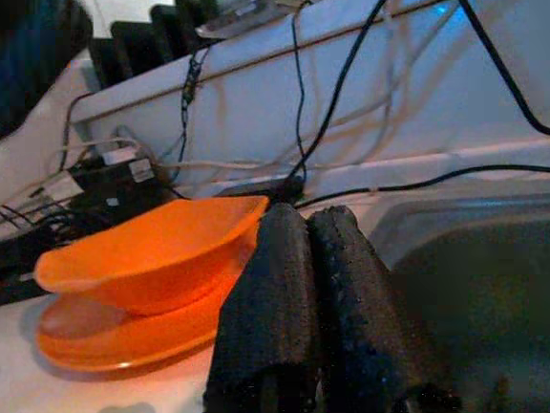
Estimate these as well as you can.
- Can you tell if pixel (425, 180) is closer to the camera than pixel (497, 22)? True or false?
- false
- Depth to pixel (330, 246), please. In mm, please. A rough figure will do. Tell me briefly.
- Estimated at 78 millimeters.
- What distance is there between pixel (330, 246) and pixel (497, 22), in mm? A rough figure will do. Tell me briefly.
- Estimated: 382 millimeters.
